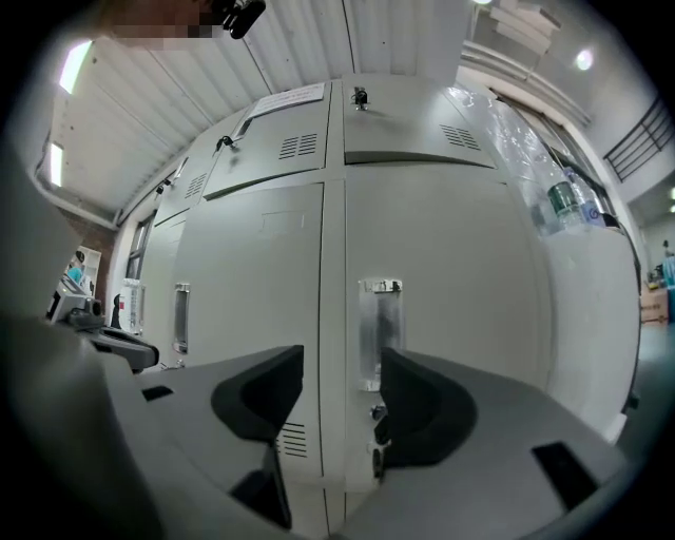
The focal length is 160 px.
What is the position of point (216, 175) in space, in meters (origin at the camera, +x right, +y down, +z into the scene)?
(-0.263, -0.202, 0.259)

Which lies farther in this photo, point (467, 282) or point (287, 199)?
point (287, 199)

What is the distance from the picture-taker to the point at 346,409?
135 millimetres

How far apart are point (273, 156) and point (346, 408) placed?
39.1 cm

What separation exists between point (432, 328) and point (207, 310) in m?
0.286

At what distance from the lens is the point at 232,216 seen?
0.717 feet

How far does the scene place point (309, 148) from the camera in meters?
0.236

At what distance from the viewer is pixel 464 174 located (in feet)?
0.582

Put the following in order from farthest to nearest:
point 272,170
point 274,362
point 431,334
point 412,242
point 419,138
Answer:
point 272,170
point 419,138
point 412,242
point 431,334
point 274,362

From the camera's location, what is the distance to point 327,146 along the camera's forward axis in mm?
231

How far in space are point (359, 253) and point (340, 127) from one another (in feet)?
0.858

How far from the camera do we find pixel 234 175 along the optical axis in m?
0.247

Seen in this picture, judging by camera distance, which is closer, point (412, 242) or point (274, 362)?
point (274, 362)

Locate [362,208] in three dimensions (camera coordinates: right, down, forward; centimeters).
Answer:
(2.7, -7.5, 18.4)

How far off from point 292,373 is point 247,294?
144 millimetres

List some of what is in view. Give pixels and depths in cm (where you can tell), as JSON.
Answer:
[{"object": "handle", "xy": [380, 333], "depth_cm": 14.8}, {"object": "lock", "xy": [377, 420]}]

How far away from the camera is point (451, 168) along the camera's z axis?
18.3 cm

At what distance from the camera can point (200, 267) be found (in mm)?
203
